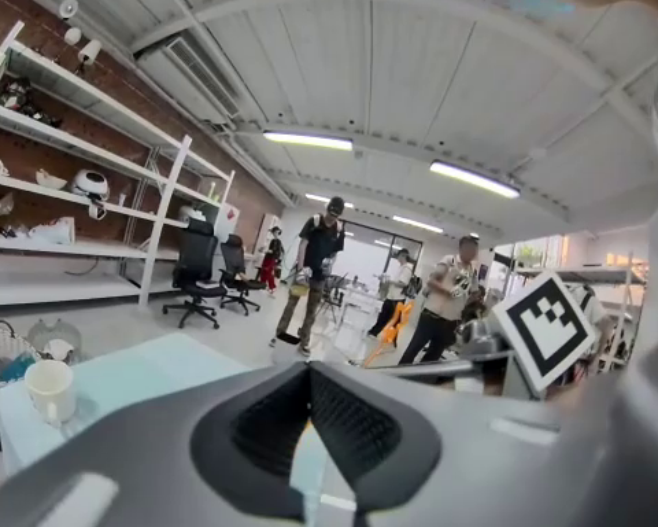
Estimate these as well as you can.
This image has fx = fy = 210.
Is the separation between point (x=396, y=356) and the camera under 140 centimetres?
No.
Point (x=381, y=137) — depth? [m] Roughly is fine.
Roughly 2.49 metres.
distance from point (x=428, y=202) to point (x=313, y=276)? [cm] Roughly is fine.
Roughly 322 centimetres.
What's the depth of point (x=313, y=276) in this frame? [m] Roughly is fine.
Roughly 2.22 metres.
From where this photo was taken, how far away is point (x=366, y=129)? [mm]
Roughly 2405 millimetres.
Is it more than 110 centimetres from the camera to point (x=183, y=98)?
Yes.
